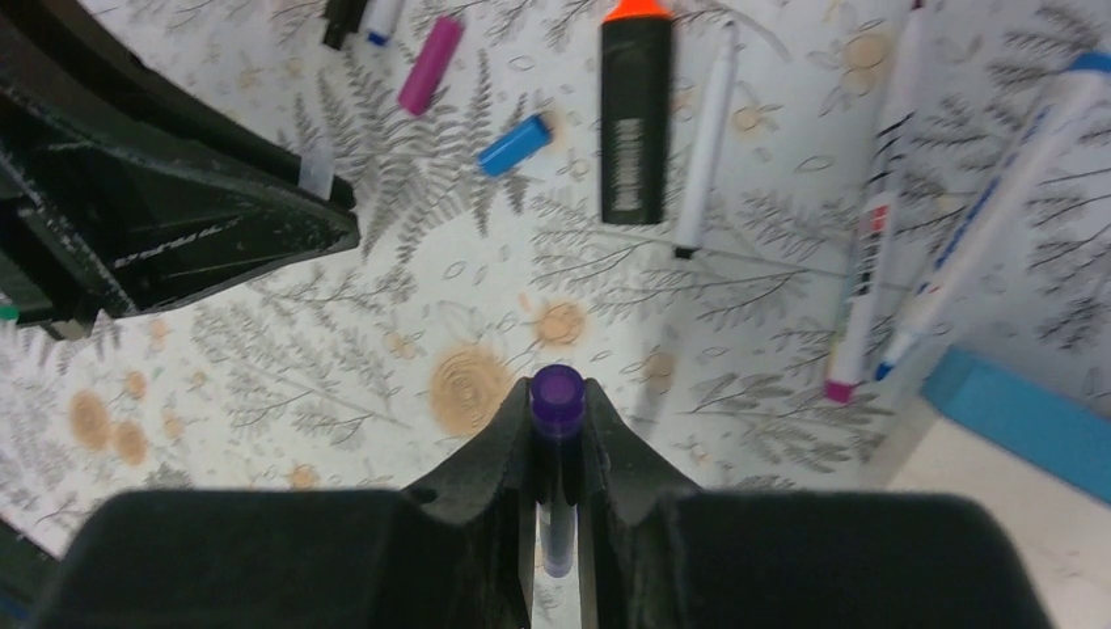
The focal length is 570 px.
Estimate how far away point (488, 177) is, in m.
0.245
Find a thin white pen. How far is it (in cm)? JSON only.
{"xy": [873, 232], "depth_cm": 18.5}
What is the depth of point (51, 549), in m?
0.398
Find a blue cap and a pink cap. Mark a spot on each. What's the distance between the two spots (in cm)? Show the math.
Blue cap: at (529, 136), depth ≈ 22.7 cm
Pink cap: at (446, 36), depth ≈ 23.7 cm
Offset across the image ≈ 5.9 cm
Depth offset = 23.7 - 22.7 = 1.0 cm
Straight-line distance = sqrt(offset across the image^2 + depth offset^2) = sqrt(5.9^2 + 1.0^2) = 6.0 cm
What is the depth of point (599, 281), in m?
0.232
